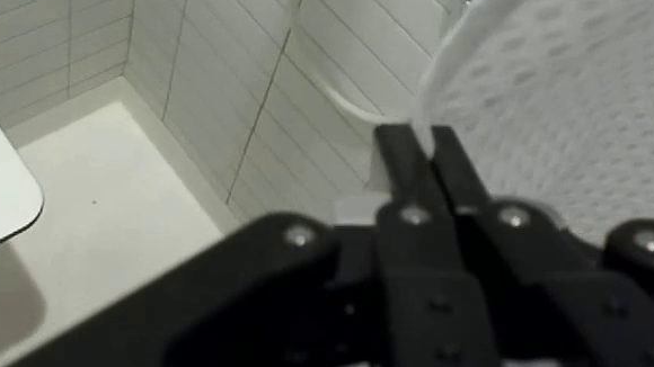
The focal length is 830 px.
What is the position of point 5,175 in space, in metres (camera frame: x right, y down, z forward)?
(-0.476, -0.012, 1.200)

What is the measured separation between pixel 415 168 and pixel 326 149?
123.1 cm

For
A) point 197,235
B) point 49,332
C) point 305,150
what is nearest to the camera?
point 305,150

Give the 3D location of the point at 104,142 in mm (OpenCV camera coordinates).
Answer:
(-505, -93, 1846)

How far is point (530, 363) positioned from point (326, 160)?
1291mm

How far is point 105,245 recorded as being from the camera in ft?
5.663

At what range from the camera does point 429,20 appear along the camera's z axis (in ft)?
3.370

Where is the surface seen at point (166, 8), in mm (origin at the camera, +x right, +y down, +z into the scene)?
(-307, -335, 1541)

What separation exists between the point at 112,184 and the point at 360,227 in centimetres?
173.3

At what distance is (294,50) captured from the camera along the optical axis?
1.290 m

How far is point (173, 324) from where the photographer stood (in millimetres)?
101

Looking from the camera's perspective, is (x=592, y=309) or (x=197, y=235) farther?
(x=197, y=235)

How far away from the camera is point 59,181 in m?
1.768

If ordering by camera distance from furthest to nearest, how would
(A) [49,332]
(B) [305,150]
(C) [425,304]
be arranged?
(A) [49,332] → (B) [305,150] → (C) [425,304]

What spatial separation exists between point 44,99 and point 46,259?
0.331m

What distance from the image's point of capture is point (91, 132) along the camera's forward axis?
185.1 centimetres

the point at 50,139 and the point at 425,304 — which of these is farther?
the point at 50,139

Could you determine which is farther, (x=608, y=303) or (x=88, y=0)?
(x=88, y=0)

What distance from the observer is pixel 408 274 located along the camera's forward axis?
4.23 inches

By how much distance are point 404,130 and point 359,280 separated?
0.163 feet

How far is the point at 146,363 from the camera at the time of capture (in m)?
0.095

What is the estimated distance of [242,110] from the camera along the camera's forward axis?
5.005 feet
